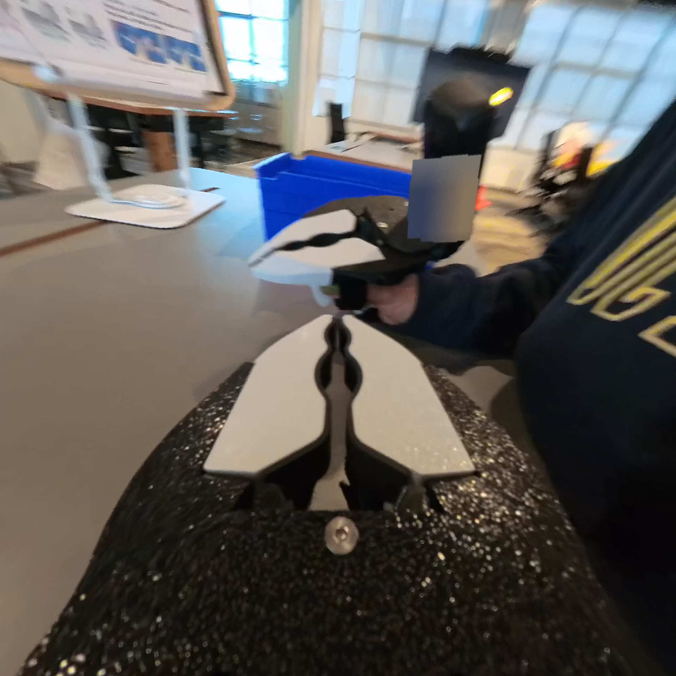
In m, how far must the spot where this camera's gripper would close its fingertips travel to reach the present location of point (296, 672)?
0.120

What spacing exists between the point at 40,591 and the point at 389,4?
23.853 feet

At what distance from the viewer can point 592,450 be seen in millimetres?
167

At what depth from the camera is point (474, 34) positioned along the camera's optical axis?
180.49 inches

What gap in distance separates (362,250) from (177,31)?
52.2 cm

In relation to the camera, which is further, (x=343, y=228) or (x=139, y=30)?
(x=139, y=30)

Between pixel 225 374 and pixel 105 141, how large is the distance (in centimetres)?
273.4

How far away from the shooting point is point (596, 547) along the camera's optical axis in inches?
6.29

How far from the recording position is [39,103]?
2974 millimetres

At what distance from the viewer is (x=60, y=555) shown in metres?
0.130

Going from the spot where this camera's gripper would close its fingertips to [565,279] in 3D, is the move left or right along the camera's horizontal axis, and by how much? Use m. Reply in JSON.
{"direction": "right", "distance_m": 0.227}

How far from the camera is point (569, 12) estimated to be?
4202 mm

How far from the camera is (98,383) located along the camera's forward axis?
8.08 inches

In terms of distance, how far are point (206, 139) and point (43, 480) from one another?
4.265 metres

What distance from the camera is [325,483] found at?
17.1 cm

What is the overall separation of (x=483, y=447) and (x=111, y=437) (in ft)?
0.684

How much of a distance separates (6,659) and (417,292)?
0.302 m

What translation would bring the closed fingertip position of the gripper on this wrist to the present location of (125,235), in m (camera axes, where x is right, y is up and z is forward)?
(-0.303, 0.137, 0.260)

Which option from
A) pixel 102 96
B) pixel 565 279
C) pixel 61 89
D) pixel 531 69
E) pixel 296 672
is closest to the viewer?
pixel 296 672

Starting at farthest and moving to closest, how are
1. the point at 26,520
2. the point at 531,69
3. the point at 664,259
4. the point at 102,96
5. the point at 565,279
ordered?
the point at 531,69, the point at 102,96, the point at 565,279, the point at 664,259, the point at 26,520

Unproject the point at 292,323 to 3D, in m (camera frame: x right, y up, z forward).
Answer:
(-0.047, 0.015, 0.294)

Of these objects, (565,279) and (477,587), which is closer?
(477,587)

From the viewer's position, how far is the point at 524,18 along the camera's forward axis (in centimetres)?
433.8

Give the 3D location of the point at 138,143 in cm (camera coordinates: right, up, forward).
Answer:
(-178.1, 174.0, 253.7)

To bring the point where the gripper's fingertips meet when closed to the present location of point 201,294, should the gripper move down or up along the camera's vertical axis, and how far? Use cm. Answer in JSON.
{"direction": "up", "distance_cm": 3.9}

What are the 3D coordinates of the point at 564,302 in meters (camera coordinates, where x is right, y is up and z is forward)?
(0.172, 0.027, 0.216)

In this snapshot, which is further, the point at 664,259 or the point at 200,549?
the point at 664,259
